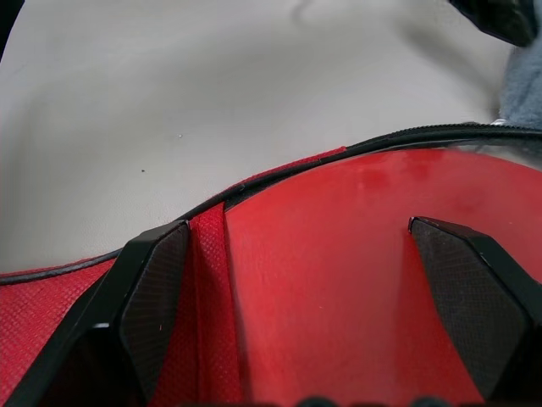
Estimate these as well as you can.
Input: Which of the two, the spot at [239, 365] or the spot at [252, 210], is further from the camera?
Output: spot at [252, 210]
Input: Find the depth of the spot at [335, 191]. I need it in mm. Just the number.
Output: 111
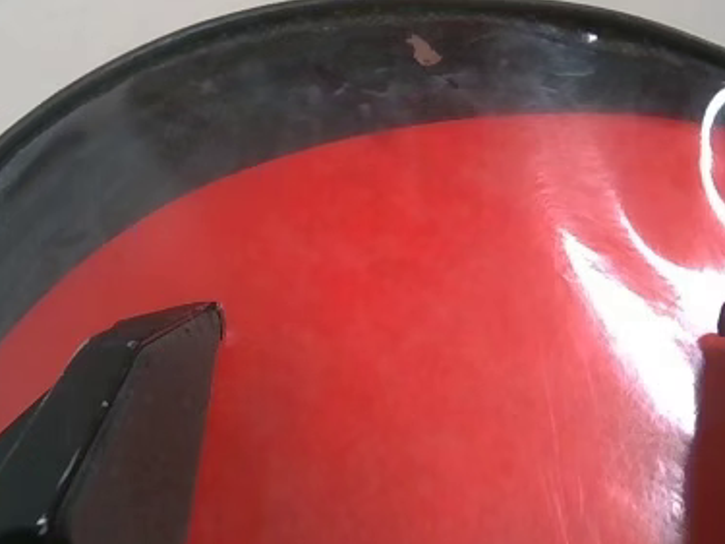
Input: Which of the two, the spot at [691, 479] or the spot at [35, 223], is further from the camera?
Output: spot at [35, 223]
Input: Find the depth of the spot at [538, 537]. I need it in mm. Just the number.
Output: 95
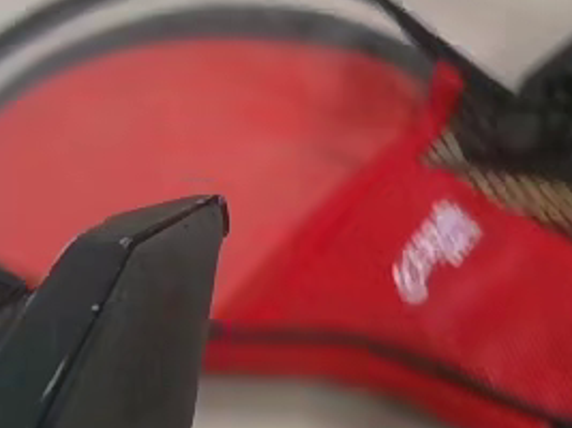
Input: Which of the two, the spot at [300, 245] or the spot at [249, 63], is further from the camera?
Output: spot at [249, 63]
Input: Find the depth of the spot at [65, 302]. I need it in mm. Just the number.
Output: 74
